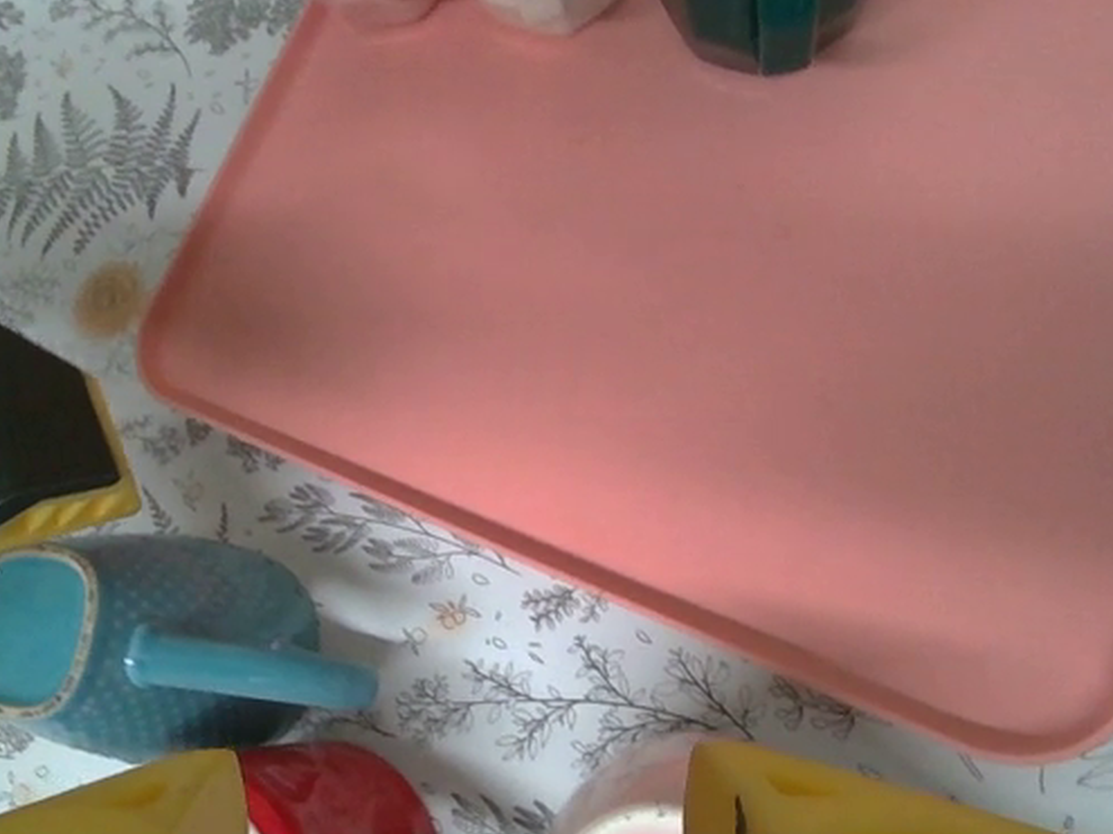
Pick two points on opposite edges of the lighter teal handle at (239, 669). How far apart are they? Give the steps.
Actual size: about 7.8 cm
Endpoints: (128, 653), (377, 691)
Size in pixels = sqrt((377 - 128)^2 + (691 - 653)^2) = 252 px
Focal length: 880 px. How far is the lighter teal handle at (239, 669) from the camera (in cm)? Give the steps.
Depth = focal length * actual size / size in pixels = 880 * 7.8 / 252 = 27.2 cm
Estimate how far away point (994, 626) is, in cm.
25.5
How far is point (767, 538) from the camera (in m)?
0.284
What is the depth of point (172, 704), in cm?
26.6
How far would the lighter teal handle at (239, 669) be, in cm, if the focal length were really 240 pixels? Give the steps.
Depth = focal length * actual size / size in pixels = 240 * 7.8 / 252 = 7.4 cm
